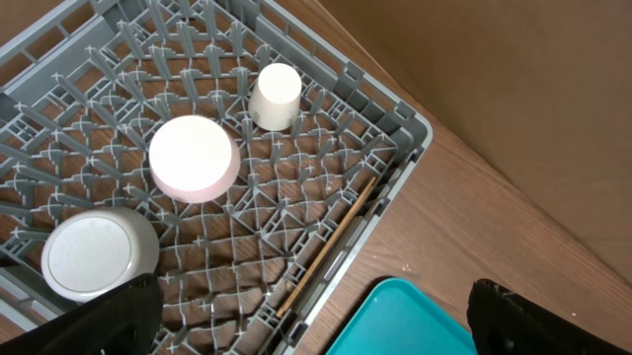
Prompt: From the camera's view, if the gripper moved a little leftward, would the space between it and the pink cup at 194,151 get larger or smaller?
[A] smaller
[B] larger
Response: A

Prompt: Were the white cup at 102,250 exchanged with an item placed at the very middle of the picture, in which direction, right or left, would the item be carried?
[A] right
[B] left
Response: B

